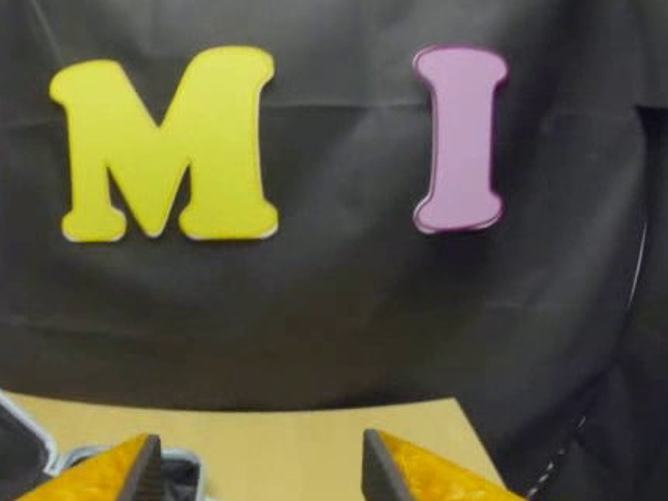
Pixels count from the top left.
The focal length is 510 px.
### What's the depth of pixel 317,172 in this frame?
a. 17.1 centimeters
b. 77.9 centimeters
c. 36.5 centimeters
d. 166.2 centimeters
b.

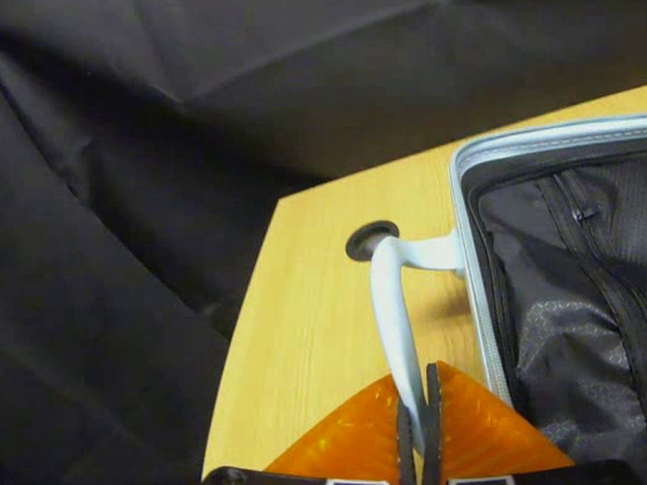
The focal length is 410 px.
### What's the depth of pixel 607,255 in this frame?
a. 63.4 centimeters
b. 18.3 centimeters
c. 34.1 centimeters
b.

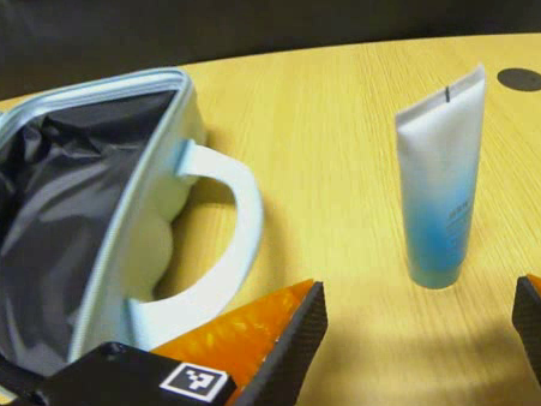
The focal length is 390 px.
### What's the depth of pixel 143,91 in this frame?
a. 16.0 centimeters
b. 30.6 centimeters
b.

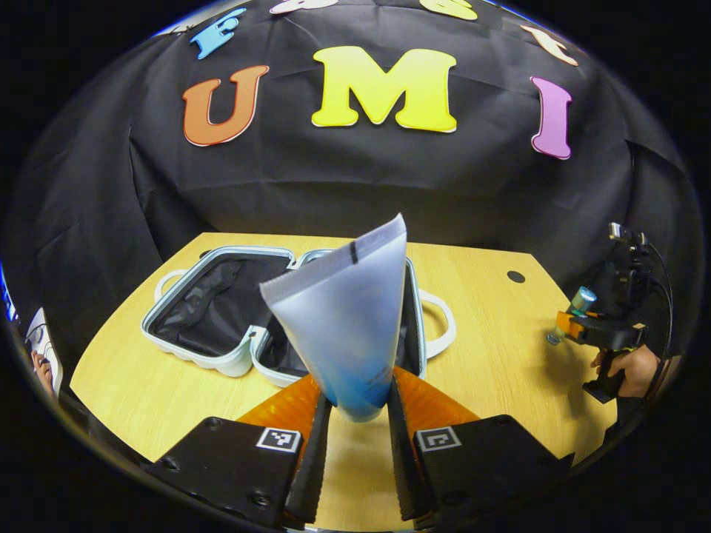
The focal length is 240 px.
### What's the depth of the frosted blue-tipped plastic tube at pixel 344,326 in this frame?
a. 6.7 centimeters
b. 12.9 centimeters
a.

